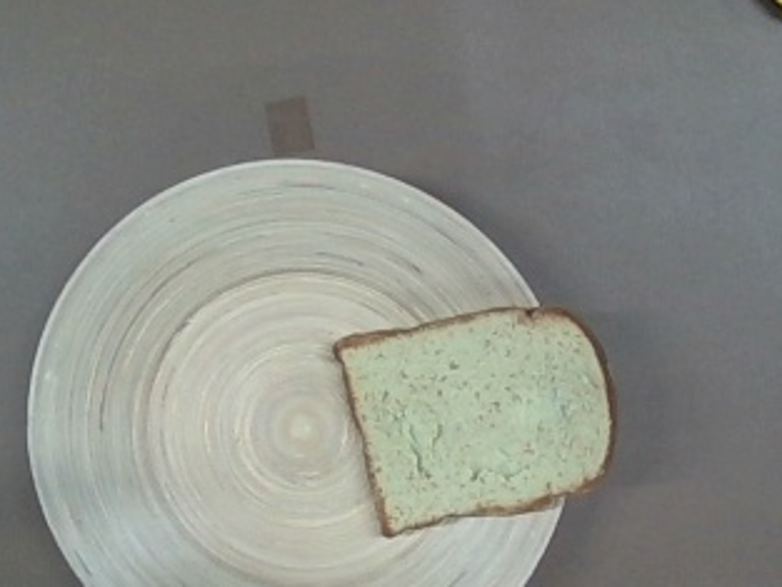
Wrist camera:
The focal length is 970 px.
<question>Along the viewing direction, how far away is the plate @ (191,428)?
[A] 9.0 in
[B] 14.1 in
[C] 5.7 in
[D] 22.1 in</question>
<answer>[D]</answer>
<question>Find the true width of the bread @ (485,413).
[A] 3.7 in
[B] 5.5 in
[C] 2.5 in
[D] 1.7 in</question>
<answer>[B]</answer>
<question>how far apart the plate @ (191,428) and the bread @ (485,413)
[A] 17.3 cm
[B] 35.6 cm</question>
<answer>[A]</answer>
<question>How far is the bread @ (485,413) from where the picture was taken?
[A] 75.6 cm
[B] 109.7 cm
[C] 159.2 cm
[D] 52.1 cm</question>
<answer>[D]</answer>
